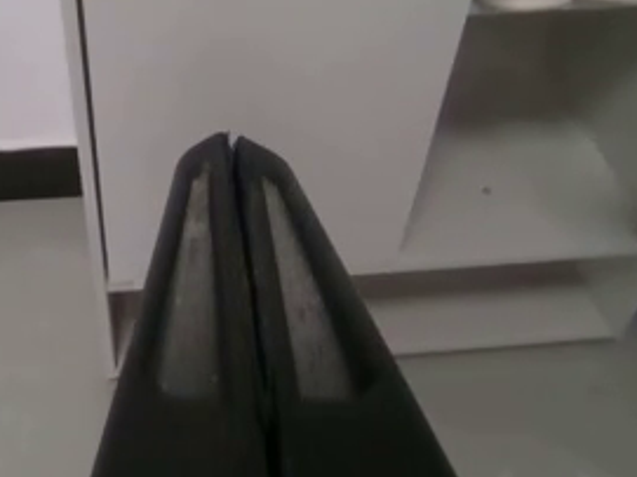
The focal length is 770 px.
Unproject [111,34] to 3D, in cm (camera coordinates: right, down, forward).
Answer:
(-11.0, -10.9, 38.9)

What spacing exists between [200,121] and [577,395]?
0.432m

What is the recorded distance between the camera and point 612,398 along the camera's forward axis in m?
0.710

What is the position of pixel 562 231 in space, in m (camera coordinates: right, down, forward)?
(0.183, -0.007, 0.641)

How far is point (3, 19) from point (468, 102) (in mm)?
417

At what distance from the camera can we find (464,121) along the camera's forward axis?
0.705 meters

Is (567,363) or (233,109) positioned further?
(567,363)

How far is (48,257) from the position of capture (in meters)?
0.685

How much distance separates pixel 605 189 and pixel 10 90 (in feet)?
1.681

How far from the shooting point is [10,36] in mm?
614

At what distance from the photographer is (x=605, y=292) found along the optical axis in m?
0.736

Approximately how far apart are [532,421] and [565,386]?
5.0cm

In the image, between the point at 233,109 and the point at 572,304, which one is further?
the point at 572,304

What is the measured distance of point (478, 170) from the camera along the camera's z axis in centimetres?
66.6

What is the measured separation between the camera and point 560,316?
74.0cm

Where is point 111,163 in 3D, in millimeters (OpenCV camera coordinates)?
(-127, -46, 450)

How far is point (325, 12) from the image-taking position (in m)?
0.417

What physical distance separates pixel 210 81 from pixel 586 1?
0.248 meters

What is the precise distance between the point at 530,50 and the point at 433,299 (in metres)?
0.254

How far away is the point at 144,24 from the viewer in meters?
0.391

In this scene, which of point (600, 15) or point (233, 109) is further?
point (600, 15)
